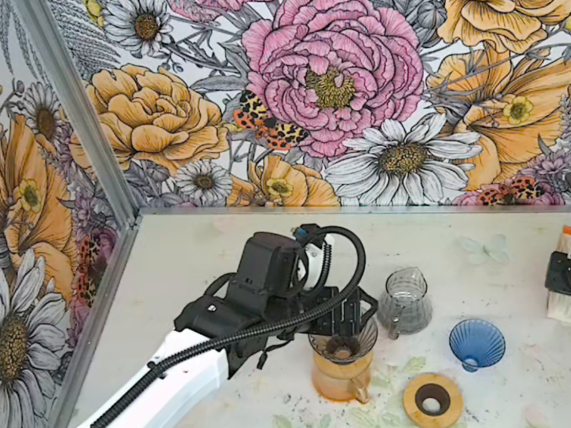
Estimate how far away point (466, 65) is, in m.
1.01
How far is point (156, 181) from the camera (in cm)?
122.1
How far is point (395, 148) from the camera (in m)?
1.15
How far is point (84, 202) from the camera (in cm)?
109.7
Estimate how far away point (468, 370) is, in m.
0.98
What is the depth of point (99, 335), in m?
1.03
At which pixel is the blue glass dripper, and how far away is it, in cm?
(476, 343), 97.5 cm
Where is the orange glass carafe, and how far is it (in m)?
(333, 381), 0.894 m
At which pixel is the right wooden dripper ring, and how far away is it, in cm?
(433, 423), 89.2 cm
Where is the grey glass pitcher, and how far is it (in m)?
(411, 311), 0.989 m
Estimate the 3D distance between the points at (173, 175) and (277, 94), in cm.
32.7
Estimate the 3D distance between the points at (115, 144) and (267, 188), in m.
0.33
